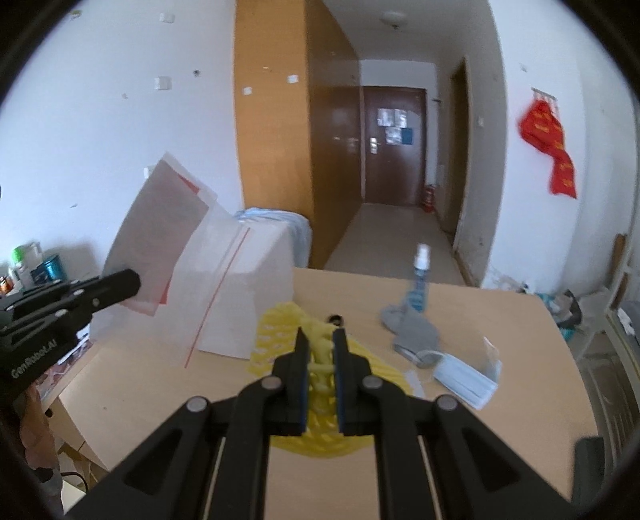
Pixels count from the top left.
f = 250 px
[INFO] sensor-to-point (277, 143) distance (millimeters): 1510
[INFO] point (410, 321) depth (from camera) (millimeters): 388
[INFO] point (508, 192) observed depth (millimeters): 1110
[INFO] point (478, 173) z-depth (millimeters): 1525
